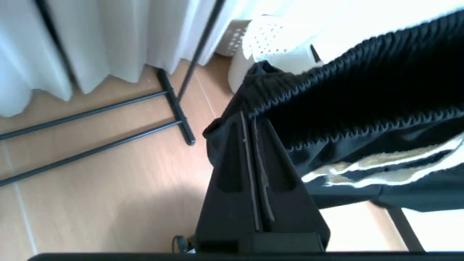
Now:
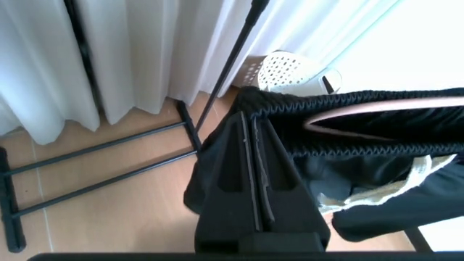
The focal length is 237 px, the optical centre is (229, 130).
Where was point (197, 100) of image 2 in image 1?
[179, 68]
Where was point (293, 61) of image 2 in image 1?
[281, 27]
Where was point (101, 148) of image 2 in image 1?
[75, 118]
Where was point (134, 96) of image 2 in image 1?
[109, 65]
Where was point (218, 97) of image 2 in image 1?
[201, 65]
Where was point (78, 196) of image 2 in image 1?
[53, 169]
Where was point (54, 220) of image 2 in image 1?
[27, 193]
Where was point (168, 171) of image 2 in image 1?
[149, 142]
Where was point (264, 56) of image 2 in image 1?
[250, 21]
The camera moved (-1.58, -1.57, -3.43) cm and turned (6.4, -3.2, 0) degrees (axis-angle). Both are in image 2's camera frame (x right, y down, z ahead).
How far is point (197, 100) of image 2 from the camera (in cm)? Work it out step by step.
Same point in image 1: (179, 68)
Lens distortion: small
With the camera's turn undone = (179, 68) rotated by (-6.4, 3.2, 0) degrees = (194, 96)
Parallax in y = 96 − 100 = -4 px, too small to triangulate
Estimated depth ≈ 130.9 cm
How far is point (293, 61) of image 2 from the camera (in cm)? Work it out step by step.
Same point in image 1: (281, 27)
Lens distortion: small
With the camera's turn undone = (281, 27) rotated by (-6.4, 3.2, 0) degrees = (293, 56)
Parallax in y = 56 − 61 = -5 px, too small to triangulate
Estimated depth ≈ 128.1 cm
